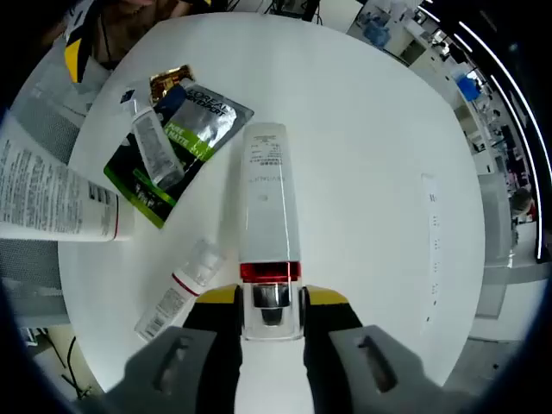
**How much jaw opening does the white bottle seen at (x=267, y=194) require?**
1.4 inches

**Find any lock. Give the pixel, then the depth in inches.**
no lock in this image

